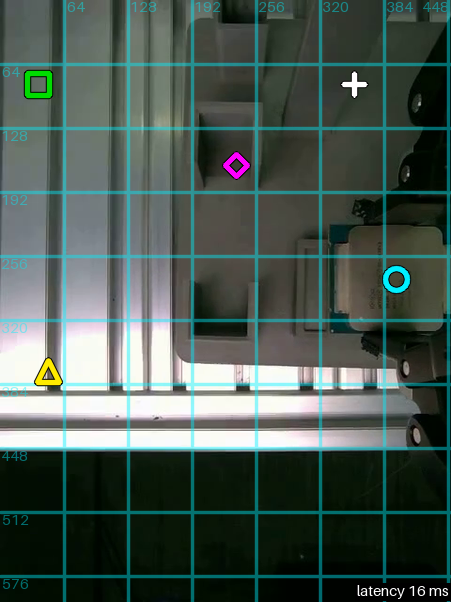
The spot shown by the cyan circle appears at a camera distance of fifteen centimetres.
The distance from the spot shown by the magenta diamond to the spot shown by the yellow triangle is eighteen centimetres.
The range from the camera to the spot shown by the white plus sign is twenty-three centimetres.
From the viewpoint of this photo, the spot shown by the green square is twenty-four centimetres away.
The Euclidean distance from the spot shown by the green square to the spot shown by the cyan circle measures twenty-five centimetres.
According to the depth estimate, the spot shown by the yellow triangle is twenty-four centimetres from the camera.
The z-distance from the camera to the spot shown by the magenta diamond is twenty-three centimetres.
